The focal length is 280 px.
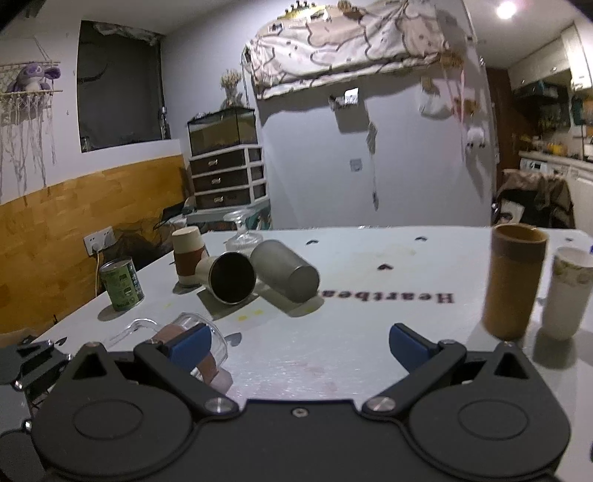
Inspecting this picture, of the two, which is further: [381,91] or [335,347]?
[381,91]

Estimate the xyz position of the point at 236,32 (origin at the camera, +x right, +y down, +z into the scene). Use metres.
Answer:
(-0.361, -1.213, 1.088)

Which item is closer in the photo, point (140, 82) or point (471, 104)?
point (471, 104)

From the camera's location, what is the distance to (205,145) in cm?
120.3

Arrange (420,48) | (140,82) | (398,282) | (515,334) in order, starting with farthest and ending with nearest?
(140,82) → (420,48) → (398,282) → (515,334)

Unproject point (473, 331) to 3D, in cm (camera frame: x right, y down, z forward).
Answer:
(20.1, 8.7, 27.3)

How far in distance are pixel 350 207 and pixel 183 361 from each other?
1252mm

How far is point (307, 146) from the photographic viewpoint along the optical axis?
1243 mm

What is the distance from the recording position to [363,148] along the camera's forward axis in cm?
116.2

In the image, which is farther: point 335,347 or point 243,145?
point 243,145

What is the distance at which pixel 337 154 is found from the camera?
3.978 feet

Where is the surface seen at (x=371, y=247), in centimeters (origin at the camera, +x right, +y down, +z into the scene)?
(14.1, -2.1, 56.2)

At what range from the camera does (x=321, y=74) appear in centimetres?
104.2

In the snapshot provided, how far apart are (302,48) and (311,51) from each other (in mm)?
47

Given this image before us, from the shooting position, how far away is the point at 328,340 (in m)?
0.31

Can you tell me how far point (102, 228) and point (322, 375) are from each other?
120.8 centimetres

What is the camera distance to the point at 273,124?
124.8cm

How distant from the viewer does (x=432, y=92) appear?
94.3 centimetres

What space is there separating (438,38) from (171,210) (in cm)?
157.4

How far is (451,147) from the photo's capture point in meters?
1.01

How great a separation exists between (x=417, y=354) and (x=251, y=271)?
0.36 m

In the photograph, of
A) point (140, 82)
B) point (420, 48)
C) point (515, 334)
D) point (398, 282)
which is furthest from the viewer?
point (140, 82)
